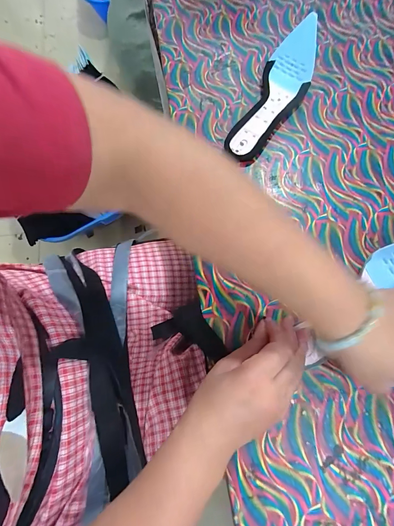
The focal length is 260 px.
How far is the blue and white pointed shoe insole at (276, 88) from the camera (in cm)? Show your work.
Edge pixels: (316, 13), (237, 160)
Real size ≈ 23.4 cm
Size in the image = √((316 − 237)² + (160 − 13)²) = 167 px
Depth = focal length × real size / size in the image = 260 × 23.4 / 167 = 36.4 cm
